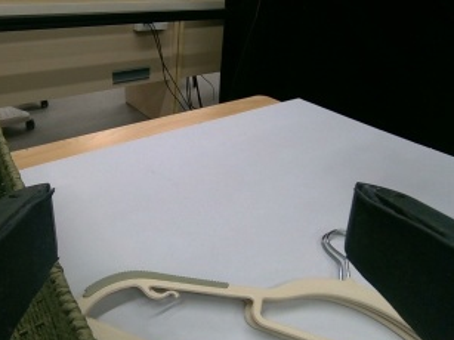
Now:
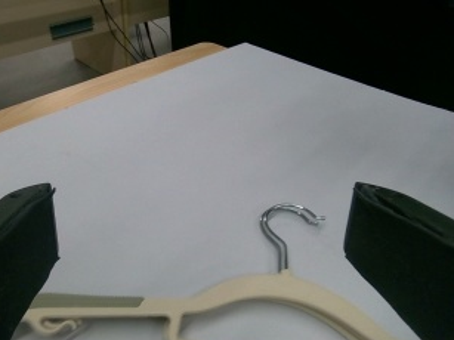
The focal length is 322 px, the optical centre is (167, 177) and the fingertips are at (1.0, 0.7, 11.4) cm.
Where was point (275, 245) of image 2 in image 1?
[336, 261]
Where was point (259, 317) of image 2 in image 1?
[327, 311]
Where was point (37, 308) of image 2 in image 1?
[144, 279]
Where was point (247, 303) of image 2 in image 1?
[316, 301]
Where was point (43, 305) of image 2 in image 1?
[150, 278]
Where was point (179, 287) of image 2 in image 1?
[257, 280]
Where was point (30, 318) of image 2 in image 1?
[141, 285]
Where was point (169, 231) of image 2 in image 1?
[244, 239]
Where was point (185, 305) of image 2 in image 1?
[264, 292]
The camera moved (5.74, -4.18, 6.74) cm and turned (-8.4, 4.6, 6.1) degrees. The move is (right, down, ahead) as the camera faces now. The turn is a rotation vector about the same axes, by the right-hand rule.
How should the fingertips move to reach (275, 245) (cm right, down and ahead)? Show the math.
In image 1: (336, 261)
Lens distortion: small
Corrected for the turn = (336, 261) rotated by (8.4, -4.6, -6.1) degrees = (306, 194)
Parallax in y = 194 − 245 = -51 px
Pixels from centre = 194 − 177 = 17 px
Depth = (focal length × move down − pixels from centre × move ahead) ÷ parallax = (322 × (-4.18) − 17 × 6.74) ÷ (-51) = (-1345.96 − 114.58) ÷ (-51) = -1460.54 ÷ (-51) = 28.6 cm
Right of the camera = (x − centre x) × depth ÷ focal length = (275 − 167) × 28.6 ÷ 322 = 9.6 cm
Down from the camera = (y − centre y) × depth ÷ focal length = (245 − 177) × 28.6 ÷ 322 = 6.0 cm
From the fingertips = (right, down, depth) − fingertips = (9.6, 6.0, 28.6) − (1.0, 0.7, 11.4) = (8.6, 5.3, 17.2) cm
If I closed now, would that point be between the fingertips? no
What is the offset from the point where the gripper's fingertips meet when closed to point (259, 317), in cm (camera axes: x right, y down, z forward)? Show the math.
In image 1: (327, 311)
Lens distortion: small
Corrected for the turn = (327, 311) rotated by (8.4, -4.6, -6.1) degrees = (300, 240)
Parallax in y = 240 − 317 = -77 px
Pixels from centre = 240 − 177 = 63 px
Depth = (focal length × move down − pixels from centre × move ahead) ÷ parallax = (322 × (-4.18) − 63 × 6.74) ÷ (-77) = (-1345.96 − 424.62) ÷ (-77) = -1770.58 ÷ (-77) = 23.0 cm
Right of the camera = (x − centre x) × depth ÷ focal length = (259 − 167) × 23.0 ÷ 322 = 6.6 cm
Down from the camera = (y − centre y) × depth ÷ focal length = (317 − 177) × 23.0 ÷ 322 = 10.0 cm
From the fingertips = (right, down, depth) − fingertips = (6.6, 10.0, 23.0) − (1.0, 0.7, 11.4) = (5.6, 9.3, 11.6) cm
If I closed now, would that point be between the fingertips? no
